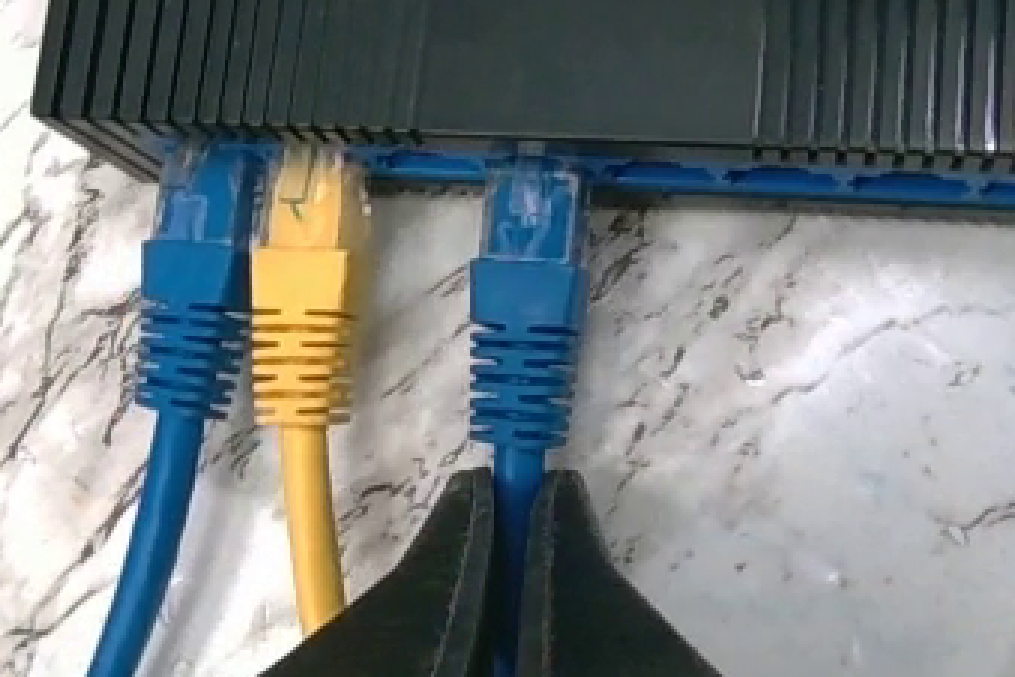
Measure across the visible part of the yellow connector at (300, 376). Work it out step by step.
Real span ≈ 5.0 cm
Edge pixels: (290, 545), (316, 147)
Apparent span = √((316 − 290)² + (545 − 147)²) = 399 px
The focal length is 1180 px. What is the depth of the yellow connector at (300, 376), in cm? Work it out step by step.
Depth = focal length × real span ÷ apparent span = 1180 × 5.0 ÷ 399 = 14.8 cm
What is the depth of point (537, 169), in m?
0.140
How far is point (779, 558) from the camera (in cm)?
14.8
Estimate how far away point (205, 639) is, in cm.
16.2
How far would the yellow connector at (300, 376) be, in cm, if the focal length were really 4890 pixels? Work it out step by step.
Depth = focal length × real span ÷ apparent span = 4890 × 5.0 ÷ 399 = 61.3 cm
